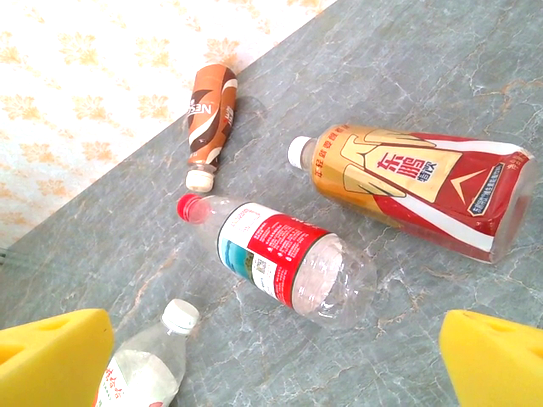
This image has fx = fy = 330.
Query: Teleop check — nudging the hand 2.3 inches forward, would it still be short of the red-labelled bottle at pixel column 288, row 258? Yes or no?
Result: yes
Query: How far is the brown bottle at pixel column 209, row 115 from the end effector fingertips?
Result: 13.8 inches from the fingertips.
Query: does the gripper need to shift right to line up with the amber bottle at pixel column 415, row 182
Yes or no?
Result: yes
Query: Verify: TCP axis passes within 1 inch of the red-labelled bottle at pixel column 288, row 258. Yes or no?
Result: no
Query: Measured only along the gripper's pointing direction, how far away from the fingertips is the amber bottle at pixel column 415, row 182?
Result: Roughly 4.9 inches ahead of the tips.
